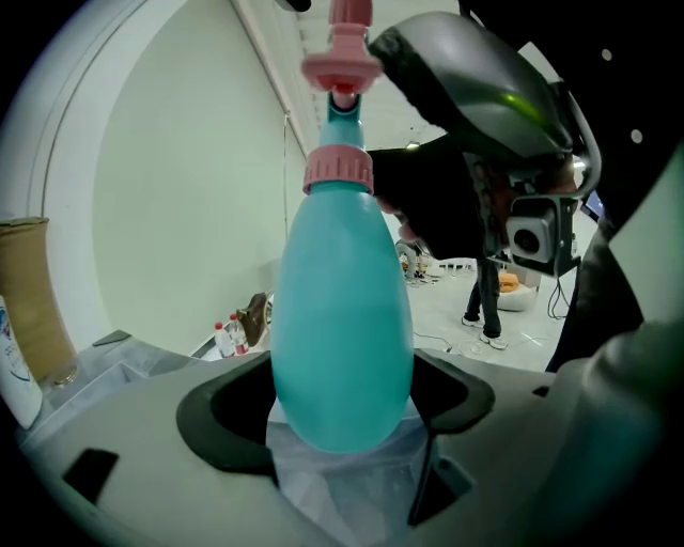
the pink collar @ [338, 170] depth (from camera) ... 2.8 inches
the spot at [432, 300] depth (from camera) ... 88.2 inches
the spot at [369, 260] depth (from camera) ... 2.7 inches
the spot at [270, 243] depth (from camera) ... 54.9 inches
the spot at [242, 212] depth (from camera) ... 35.9 inches
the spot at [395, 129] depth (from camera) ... 87.4 inches
